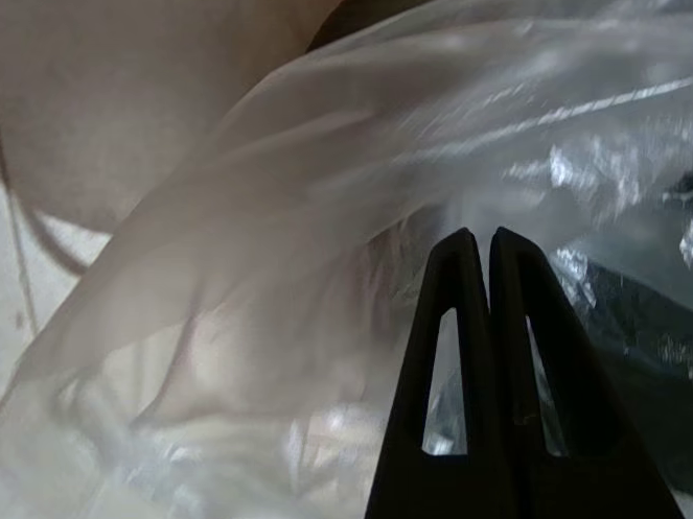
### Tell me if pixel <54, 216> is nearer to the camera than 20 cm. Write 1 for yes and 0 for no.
0

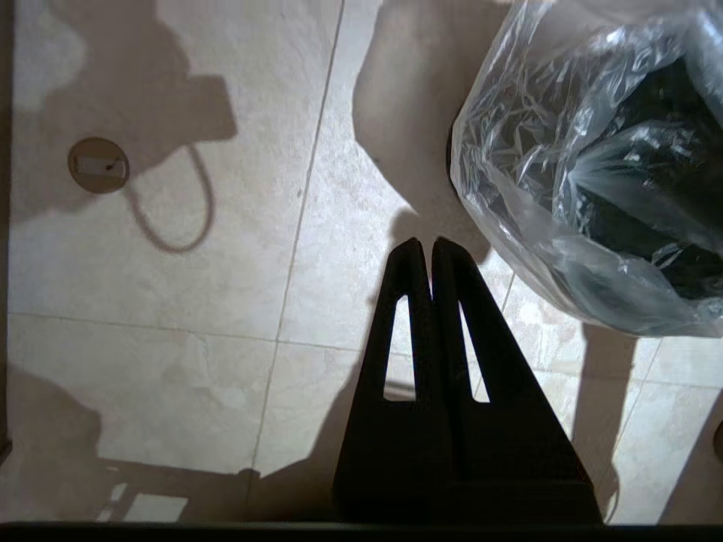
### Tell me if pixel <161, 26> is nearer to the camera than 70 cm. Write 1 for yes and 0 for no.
1

